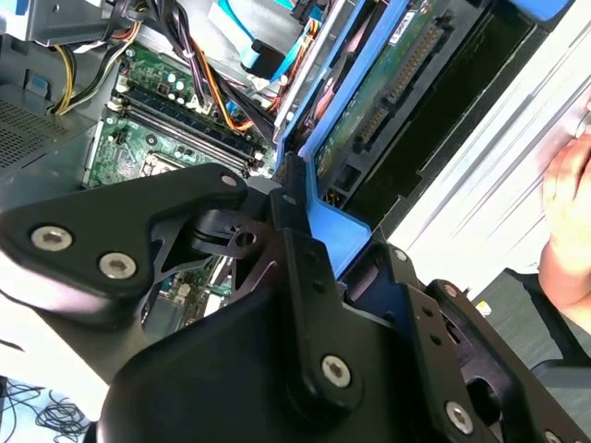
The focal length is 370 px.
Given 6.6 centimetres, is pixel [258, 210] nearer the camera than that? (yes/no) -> No.
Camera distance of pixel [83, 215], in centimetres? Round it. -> 7 centimetres.
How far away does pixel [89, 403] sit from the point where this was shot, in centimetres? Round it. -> 6 centimetres.
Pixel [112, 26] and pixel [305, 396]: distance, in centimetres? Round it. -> 31 centimetres.
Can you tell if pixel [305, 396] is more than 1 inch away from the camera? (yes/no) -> Yes.
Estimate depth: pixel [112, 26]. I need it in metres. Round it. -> 0.27 metres.
